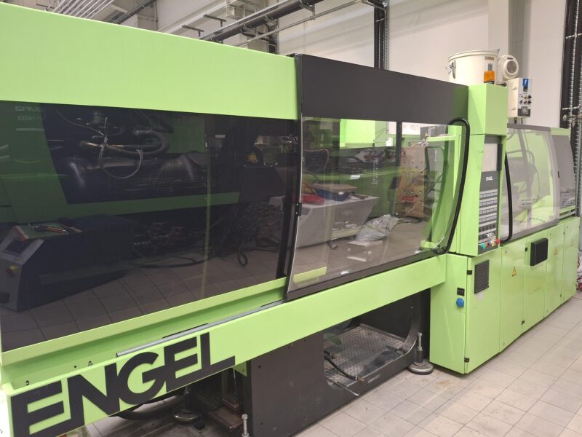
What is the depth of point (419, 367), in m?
3.139
